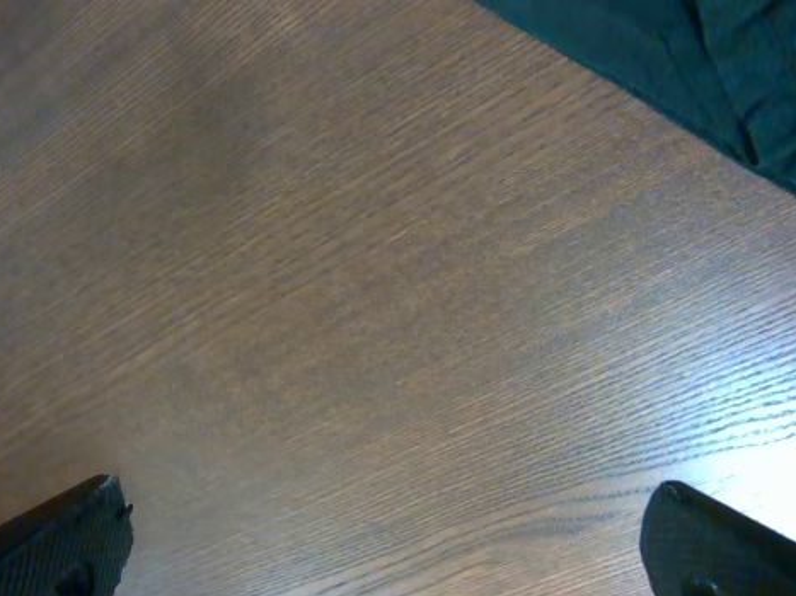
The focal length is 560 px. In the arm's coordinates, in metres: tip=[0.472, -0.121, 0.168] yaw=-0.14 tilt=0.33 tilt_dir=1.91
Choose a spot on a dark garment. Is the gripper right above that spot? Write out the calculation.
Dark garment: at (793, 79)
Spot straight below the gripper: (444, 328)
Error right in the picture: about 0.141 m
Error up in the picture: about 0.110 m
Picture right, in the arm's axes = (cos(yaw), sin(yaw)) = (cos(-0.14), sin(-0.14)) = (0.990, -0.140)
Picture up, in the arm's axes = (-sin(yaw), cos(yaw)) = (0.140, 0.990)
Move = error right * picture right + error up * picture up = 0.141 * (0.990, -0.140) + 0.110 * (0.140, 0.990) = (0.155, 0.089) m
Goal = tip + move = (0.472, -0.121) + (0.155, 0.089) = (0.627, -0.032) m
Distance to move = sqrt(0.155^2 + 0.089^2) = 0.179 m
Lined up (within 0.02 m)? 0.179 >= 0.02, so no
